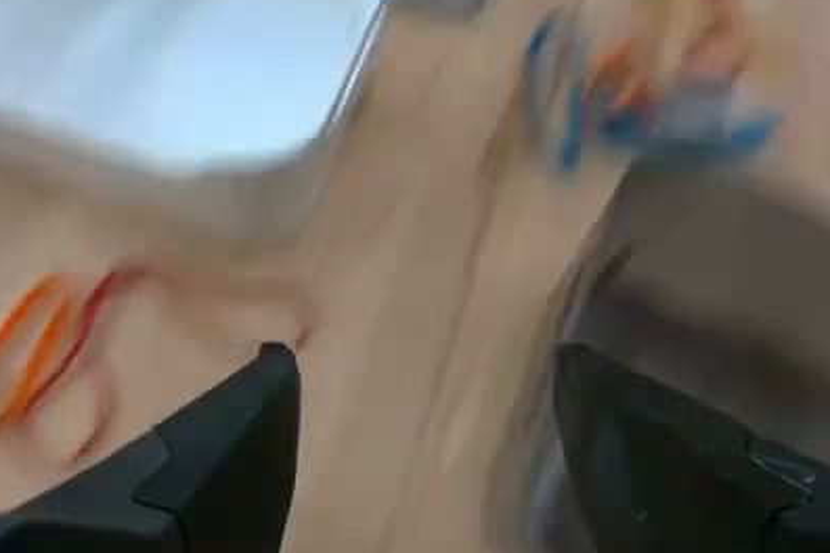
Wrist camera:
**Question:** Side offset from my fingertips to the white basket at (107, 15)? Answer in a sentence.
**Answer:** My estimate is 13.0 cm to the left.

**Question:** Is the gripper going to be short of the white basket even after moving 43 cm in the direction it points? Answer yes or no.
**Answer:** no

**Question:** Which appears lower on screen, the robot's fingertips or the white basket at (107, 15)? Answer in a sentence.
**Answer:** The robot's fingertips are lower in the camera image.

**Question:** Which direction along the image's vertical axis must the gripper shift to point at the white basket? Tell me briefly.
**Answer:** Up in the wrist-cam view.

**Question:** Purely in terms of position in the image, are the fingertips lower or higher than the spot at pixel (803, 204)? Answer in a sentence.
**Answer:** The fingertips are lower in the image.

